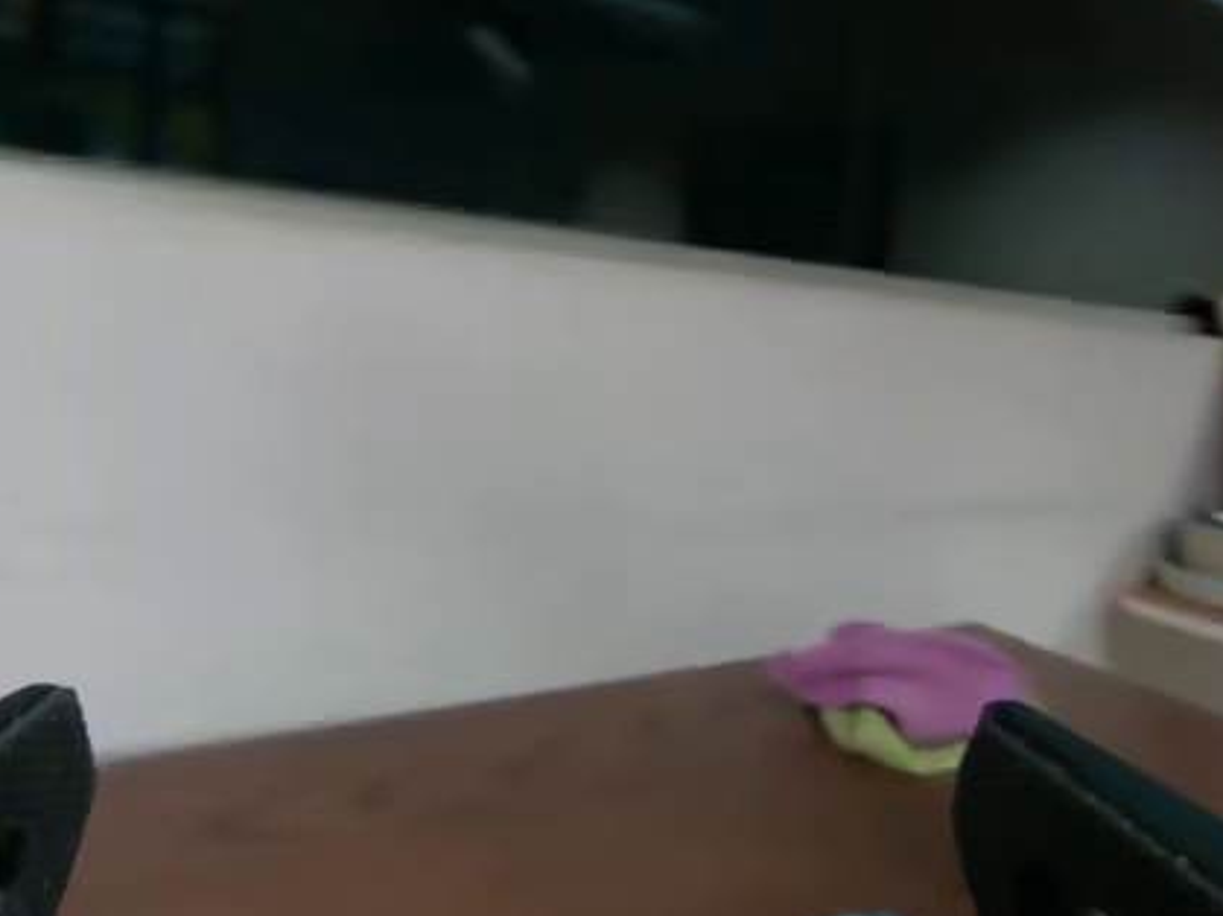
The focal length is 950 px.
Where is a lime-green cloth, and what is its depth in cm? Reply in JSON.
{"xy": [856, 724], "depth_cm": 72.0}
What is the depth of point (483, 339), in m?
0.748
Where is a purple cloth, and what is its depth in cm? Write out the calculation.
Location: (929, 678)
Edges: (772, 659), (1014, 699)
Size in the image = sqrt((1014 - 772)^2 + (699 - 659)^2) = 245 px
Actual size ≈ 19.7 cm
Depth = focal length * actual size / size in the image = 950 * 19.7 / 245 = 76.4 cm
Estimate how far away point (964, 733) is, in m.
0.731
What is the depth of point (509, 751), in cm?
67.1
